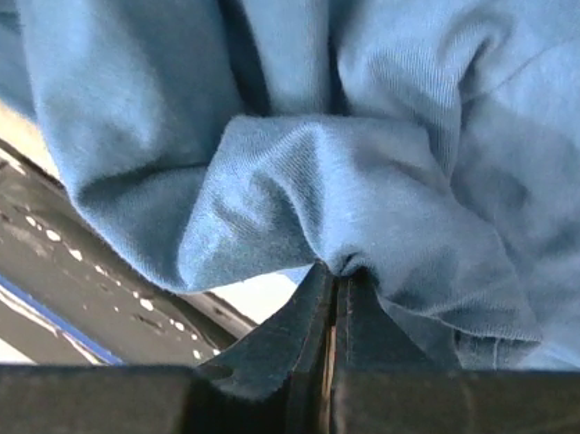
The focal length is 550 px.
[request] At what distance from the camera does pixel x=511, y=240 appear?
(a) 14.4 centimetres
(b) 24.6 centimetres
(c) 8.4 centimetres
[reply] a
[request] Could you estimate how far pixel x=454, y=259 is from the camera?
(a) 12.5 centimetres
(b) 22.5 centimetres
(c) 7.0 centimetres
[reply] a
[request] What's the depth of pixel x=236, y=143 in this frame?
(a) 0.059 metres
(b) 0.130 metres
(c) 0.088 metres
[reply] b
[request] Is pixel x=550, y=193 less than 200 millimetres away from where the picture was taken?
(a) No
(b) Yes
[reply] b
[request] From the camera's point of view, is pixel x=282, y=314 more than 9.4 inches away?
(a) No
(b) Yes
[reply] a
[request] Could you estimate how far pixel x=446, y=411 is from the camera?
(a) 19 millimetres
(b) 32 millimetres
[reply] b
